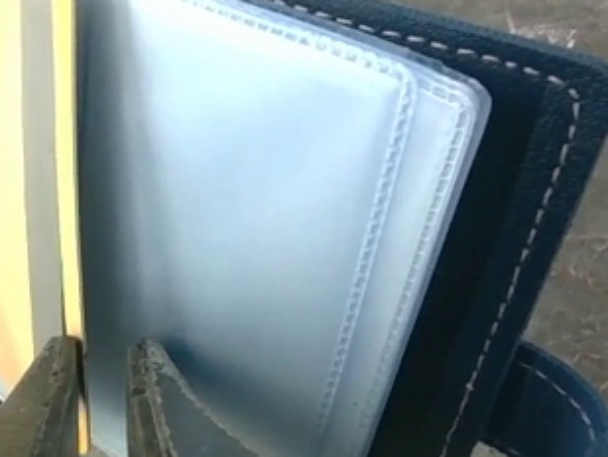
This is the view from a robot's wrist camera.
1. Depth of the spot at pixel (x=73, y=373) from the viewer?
12.0 centimeters.
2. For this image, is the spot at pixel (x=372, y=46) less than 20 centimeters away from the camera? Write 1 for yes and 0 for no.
1
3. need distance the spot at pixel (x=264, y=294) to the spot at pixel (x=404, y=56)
4.0 centimeters.
